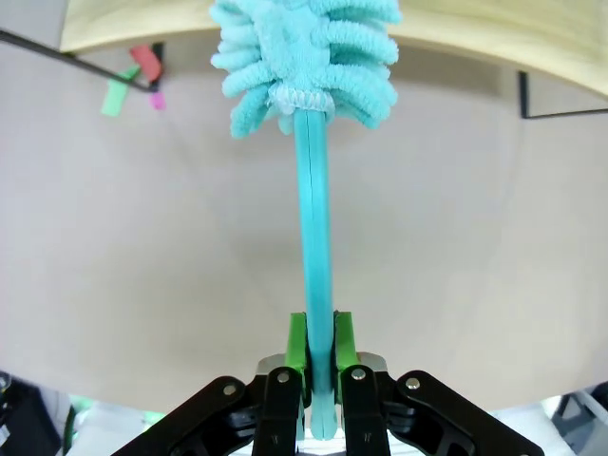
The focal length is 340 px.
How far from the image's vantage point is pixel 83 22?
0.476 ft

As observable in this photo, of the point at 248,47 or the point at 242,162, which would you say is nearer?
the point at 248,47

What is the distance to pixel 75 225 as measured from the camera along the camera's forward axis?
33.2cm

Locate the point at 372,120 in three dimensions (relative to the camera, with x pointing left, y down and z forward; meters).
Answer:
(-0.023, -0.041, 0.119)

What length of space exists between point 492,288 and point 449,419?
0.330m

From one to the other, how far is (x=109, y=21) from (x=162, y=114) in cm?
16.8

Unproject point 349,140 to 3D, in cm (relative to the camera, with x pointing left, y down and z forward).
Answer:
(-3.8, -9.1, 32.4)

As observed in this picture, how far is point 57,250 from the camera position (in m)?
0.337

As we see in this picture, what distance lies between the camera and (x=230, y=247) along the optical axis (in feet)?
1.125

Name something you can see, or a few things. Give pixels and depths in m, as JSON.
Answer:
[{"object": "teal duster handle", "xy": [313, 238], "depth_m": 0.116}]

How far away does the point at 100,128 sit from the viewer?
31.0 cm

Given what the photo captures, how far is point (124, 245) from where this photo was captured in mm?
339

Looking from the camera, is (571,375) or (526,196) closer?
(526,196)

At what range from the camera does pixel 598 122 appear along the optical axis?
0.322 meters

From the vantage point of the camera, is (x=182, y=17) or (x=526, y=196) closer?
(x=182, y=17)

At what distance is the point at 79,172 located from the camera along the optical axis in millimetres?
319

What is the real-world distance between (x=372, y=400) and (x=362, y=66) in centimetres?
10.8

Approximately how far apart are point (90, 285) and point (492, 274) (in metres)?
0.470
